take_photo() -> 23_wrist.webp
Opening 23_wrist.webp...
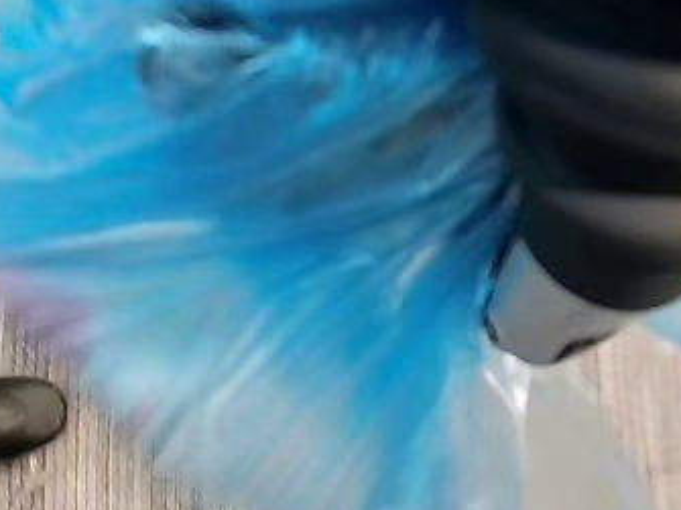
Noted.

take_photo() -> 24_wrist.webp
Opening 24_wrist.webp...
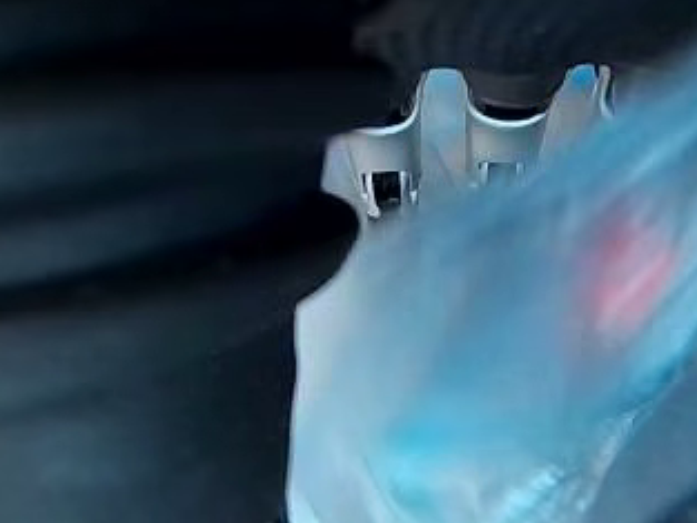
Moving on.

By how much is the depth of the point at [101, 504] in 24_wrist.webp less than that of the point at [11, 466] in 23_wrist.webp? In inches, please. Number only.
19.3

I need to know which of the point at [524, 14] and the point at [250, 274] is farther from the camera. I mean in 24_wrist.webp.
point at [524, 14]

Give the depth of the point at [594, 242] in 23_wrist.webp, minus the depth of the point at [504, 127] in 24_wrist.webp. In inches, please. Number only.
-3.3

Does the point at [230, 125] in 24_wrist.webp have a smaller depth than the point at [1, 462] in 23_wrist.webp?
Yes.

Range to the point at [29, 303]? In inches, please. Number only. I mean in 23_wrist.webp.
4.8

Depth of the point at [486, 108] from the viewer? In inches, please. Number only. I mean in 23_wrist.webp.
3.1

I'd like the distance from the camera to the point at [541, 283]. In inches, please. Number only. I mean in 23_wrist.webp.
3.0

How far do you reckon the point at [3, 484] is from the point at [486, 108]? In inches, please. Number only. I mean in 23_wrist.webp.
23.2

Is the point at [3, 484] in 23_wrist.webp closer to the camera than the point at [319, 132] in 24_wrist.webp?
No.

